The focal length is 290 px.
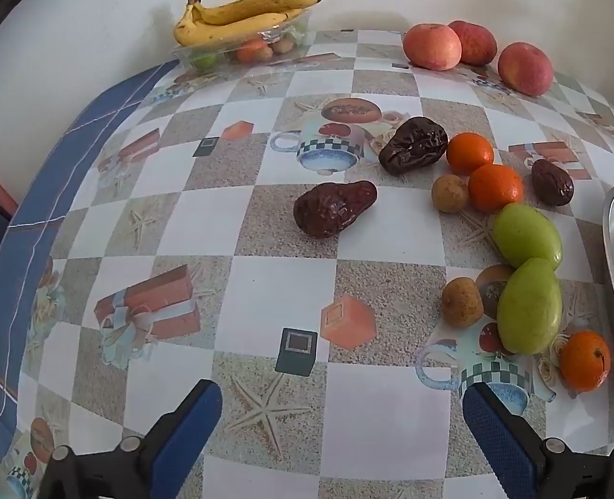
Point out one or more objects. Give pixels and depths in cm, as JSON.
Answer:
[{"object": "oranges", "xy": [495, 188], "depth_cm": 15.5}, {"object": "little brown fruits", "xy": [461, 302], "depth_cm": 13.3}, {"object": "table", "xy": [382, 418], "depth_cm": 12.6}]

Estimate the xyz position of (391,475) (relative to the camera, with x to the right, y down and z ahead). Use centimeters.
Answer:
(4.1, 11.3, 11.0)

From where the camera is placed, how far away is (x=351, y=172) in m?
0.214

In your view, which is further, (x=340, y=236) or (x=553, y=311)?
(x=340, y=236)

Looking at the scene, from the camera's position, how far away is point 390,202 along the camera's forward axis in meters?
0.195

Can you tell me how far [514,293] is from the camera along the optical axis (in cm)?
12.2

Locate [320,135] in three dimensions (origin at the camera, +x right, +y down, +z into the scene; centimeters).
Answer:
(0.9, -9.9, 23.7)

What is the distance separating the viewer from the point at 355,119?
244 millimetres

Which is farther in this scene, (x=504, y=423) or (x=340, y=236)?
(x=340, y=236)

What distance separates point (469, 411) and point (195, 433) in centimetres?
10.2

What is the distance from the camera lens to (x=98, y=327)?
17.9 centimetres

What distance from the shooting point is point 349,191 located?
0.171 m

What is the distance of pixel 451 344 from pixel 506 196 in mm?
102

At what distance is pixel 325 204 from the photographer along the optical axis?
0.526 feet

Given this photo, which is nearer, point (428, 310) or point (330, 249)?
point (428, 310)

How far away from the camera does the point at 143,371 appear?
0.157m

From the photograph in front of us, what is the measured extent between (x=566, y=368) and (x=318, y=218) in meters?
0.177

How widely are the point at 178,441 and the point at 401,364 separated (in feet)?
0.379
